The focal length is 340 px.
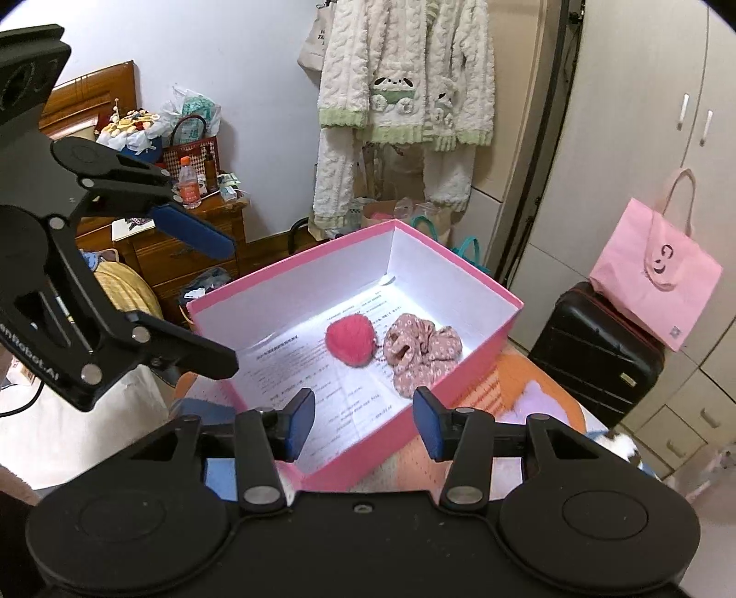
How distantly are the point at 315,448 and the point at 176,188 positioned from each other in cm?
103.9

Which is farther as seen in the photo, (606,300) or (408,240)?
(606,300)

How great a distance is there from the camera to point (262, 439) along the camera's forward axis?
8.1cm

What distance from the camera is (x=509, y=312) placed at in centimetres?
35.8

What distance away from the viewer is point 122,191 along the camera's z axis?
5.35 inches

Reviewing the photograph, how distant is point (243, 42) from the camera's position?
92.6 cm

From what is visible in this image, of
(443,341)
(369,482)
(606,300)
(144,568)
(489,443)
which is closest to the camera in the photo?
(144,568)

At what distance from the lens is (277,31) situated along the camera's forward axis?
957 millimetres

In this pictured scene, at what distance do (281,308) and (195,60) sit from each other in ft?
3.877

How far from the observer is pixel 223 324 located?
1.132 feet

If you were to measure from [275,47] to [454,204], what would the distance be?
0.959 metres

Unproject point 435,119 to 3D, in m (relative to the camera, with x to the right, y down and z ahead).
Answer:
(0.214, -0.579, 0.854)

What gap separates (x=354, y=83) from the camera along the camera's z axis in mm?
694

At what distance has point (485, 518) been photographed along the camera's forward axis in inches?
1.96

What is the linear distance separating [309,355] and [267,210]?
4.203 feet

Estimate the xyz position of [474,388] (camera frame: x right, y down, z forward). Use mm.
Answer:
(136, 82, 394)

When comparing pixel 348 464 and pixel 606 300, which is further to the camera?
pixel 606 300

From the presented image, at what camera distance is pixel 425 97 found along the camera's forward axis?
31.01 inches

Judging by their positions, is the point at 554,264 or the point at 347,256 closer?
the point at 347,256

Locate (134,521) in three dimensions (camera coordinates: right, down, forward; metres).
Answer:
(-0.039, 0.034, 0.041)

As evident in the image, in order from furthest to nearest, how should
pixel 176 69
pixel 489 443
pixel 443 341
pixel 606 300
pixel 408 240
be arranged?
pixel 176 69, pixel 606 300, pixel 408 240, pixel 443 341, pixel 489 443

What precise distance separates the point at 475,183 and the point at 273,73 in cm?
91.4

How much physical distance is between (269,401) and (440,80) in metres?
0.938
